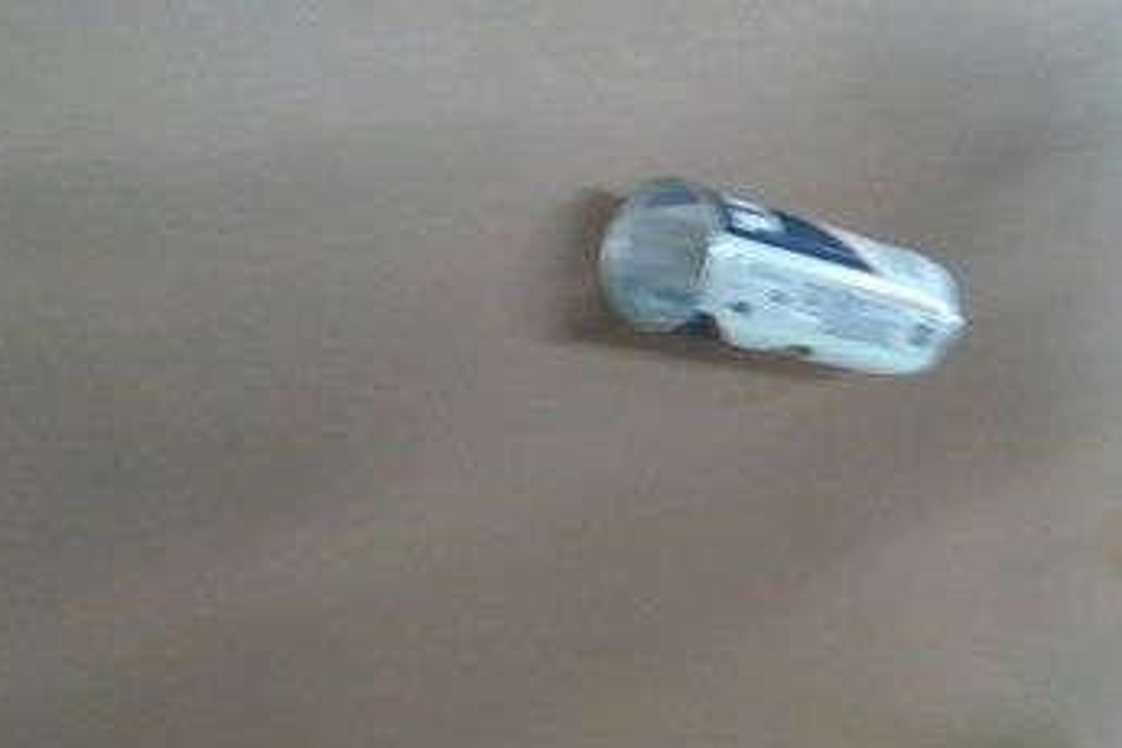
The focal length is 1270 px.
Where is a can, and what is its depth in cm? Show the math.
Position in the image: (704, 261)
Edges: (770, 350), (795, 216)
Apparent size = sqrt((795 - 770)^2 + (350 - 216)^2) = 136 px
Actual size ≈ 7.2 cm
Distance = focal length * actual size / apparent size = 1270 * 7.2 / 136 = 67.2 cm
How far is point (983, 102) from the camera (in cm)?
84.7
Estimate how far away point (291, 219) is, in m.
0.517
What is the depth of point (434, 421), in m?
0.576
